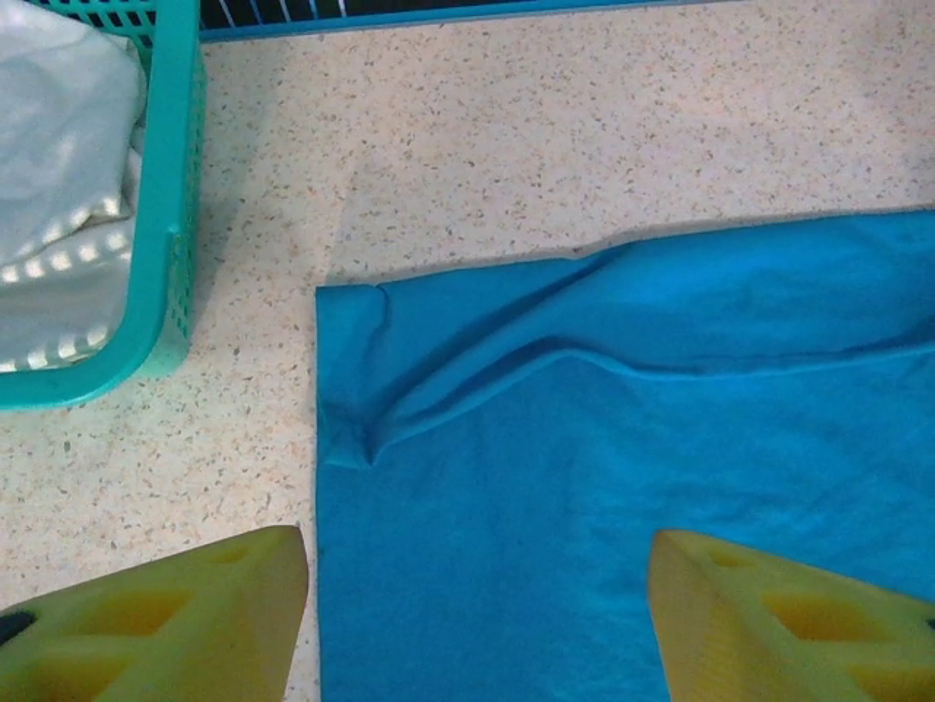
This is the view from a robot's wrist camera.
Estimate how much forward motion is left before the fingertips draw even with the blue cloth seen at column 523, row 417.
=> 177mm
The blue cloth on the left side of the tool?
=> no
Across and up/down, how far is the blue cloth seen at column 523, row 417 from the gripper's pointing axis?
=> 24mm to the right / 90mm down
